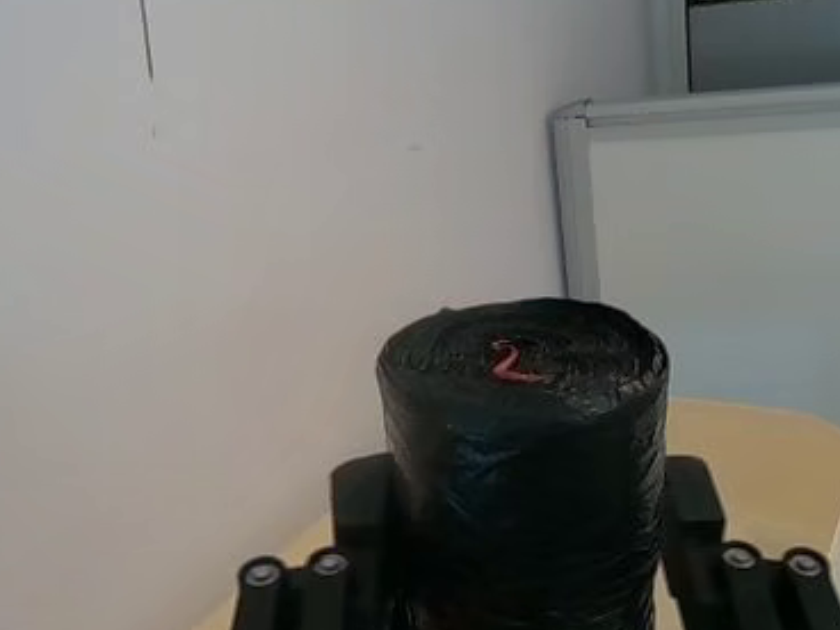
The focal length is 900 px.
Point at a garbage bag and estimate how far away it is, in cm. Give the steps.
Location: (521, 453)
Edge pixels: (408, 503), (660, 478)
Span in pixels = sqrt((660 - 408)^2 + (503 - 478)^2) = 253 px
True span: about 4.2 cm
Distance from the camera = focal length * true span / span in pixels = 900 * 4.2 / 253 = 14.9 cm
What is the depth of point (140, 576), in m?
0.433
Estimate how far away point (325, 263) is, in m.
0.516
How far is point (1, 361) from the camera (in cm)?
35.5
